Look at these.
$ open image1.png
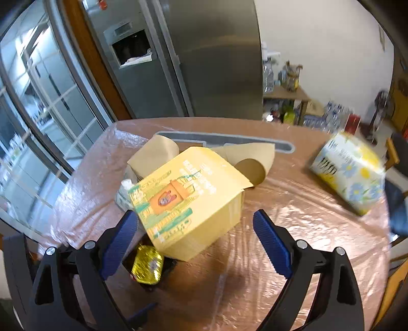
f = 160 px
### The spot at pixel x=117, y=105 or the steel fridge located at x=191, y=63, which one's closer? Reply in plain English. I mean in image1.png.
Should be the steel fridge located at x=191, y=63.

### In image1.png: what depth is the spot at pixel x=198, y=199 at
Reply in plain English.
12.6 cm, roughly.

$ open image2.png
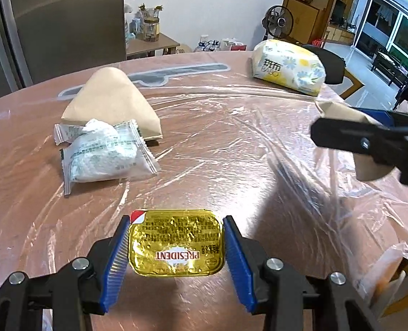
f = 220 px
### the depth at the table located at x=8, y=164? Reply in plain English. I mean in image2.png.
Somewhere near 17.0 cm.

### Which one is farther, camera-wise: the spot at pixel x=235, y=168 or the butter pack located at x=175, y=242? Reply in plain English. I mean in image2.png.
The spot at pixel x=235, y=168 is more distant.

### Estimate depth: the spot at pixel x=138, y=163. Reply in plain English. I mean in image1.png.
Depth: 22.8 cm.

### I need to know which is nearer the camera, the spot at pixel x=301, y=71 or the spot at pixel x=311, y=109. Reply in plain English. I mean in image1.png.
The spot at pixel x=301, y=71 is closest.

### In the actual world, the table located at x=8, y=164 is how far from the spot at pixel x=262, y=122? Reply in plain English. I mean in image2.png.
30.4 cm

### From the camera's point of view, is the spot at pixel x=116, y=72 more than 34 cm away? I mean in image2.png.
no

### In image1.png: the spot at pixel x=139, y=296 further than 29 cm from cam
no

